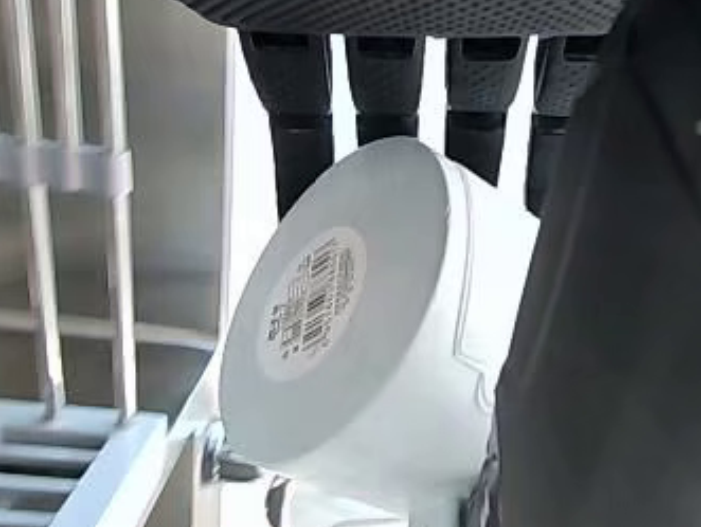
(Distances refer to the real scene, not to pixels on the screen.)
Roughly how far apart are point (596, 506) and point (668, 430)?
11 millimetres

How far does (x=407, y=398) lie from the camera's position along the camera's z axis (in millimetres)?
96

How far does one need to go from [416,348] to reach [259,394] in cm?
3.6

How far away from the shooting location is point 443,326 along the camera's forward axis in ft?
0.31

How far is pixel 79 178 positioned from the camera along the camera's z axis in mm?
274

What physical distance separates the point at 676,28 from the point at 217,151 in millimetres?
357

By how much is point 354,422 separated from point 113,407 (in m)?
0.27

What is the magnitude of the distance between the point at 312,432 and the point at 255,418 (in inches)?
0.64

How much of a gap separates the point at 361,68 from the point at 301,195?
3.9cm

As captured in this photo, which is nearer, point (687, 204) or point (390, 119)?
point (687, 204)

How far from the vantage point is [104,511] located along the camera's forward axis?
0.880 ft

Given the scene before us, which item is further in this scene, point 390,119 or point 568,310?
point 390,119

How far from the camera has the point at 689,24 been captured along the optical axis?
0.04 m

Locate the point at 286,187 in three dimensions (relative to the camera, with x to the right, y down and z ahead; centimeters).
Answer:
(-1.4, -1.8, 14.7)

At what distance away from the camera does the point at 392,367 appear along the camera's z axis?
9.5cm

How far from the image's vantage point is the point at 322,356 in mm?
109

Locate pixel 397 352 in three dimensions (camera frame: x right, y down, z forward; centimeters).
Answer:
(0.7, 1.3, 9.6)

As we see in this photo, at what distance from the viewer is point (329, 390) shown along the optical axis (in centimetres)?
10.4

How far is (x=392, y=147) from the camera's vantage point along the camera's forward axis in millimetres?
123

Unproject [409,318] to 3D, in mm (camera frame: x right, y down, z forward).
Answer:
(9, 8, 96)
